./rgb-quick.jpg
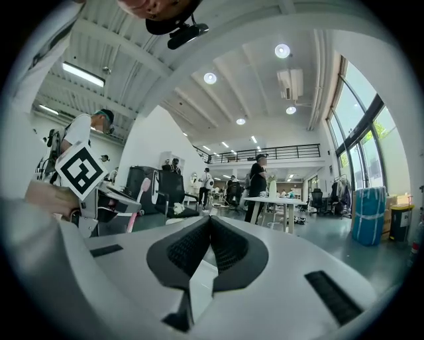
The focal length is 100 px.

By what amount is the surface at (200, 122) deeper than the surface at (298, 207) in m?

Approximately 2.11 metres

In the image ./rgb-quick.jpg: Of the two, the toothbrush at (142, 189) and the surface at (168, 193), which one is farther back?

The surface at (168, 193)

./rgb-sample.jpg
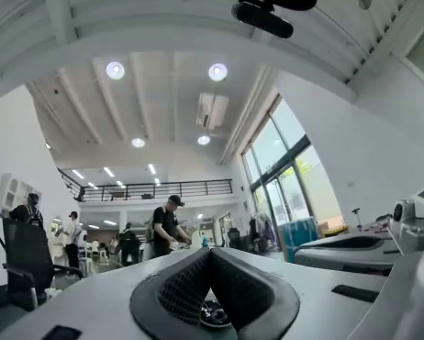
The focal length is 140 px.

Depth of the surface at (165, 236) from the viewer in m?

Approximately 1.64 metres

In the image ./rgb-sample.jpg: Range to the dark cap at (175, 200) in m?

Approximately 1.95 metres

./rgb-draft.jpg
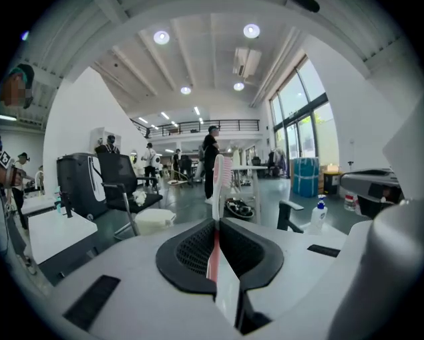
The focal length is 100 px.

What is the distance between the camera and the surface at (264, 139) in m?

Approximately 5.36 metres

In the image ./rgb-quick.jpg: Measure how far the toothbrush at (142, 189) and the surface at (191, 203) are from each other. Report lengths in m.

Approximately 4.39 metres

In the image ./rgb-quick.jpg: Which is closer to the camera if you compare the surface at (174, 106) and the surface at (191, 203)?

The surface at (191, 203)

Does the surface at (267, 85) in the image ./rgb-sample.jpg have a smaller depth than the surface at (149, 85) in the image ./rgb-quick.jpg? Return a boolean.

False

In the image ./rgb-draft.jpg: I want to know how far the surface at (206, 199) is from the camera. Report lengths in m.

Approximately 1.96 metres

